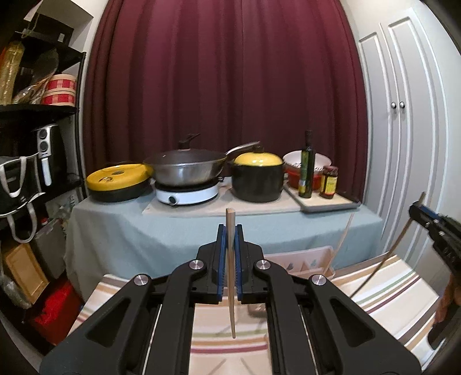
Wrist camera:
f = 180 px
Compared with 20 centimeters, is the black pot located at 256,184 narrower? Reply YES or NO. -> YES.
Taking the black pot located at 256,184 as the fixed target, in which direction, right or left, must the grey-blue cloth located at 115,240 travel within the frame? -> right
